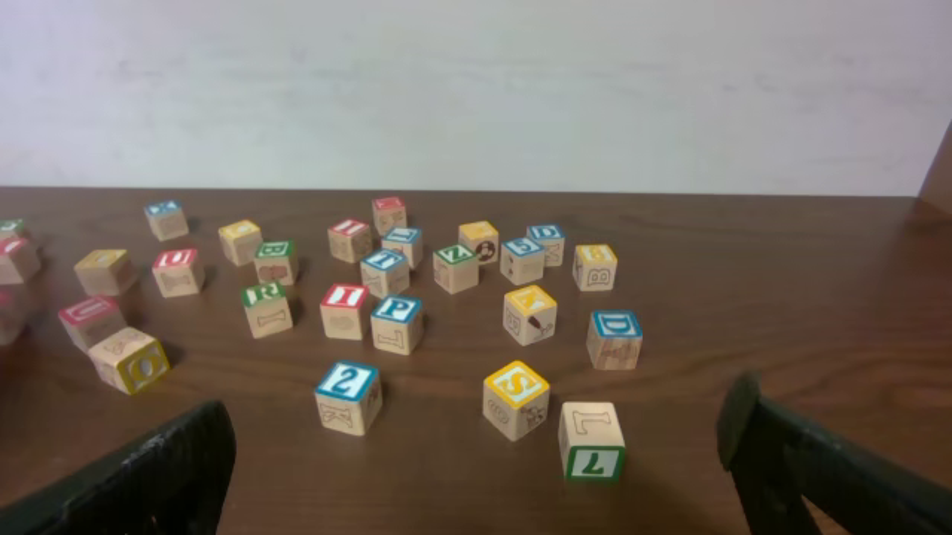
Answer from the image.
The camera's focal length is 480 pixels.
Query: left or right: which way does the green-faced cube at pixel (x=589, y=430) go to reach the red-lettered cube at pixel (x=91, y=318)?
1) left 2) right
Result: 1)
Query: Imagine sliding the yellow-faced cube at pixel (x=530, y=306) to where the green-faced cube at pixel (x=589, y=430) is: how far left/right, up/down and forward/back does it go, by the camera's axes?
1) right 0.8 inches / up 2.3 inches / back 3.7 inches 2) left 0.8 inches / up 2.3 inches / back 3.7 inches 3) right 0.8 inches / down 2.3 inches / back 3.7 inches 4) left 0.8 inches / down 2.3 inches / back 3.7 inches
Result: 3)
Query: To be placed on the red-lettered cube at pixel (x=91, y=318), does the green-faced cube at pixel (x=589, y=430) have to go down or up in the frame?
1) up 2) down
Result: 1)
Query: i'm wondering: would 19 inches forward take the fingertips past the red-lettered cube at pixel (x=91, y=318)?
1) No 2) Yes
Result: 2)
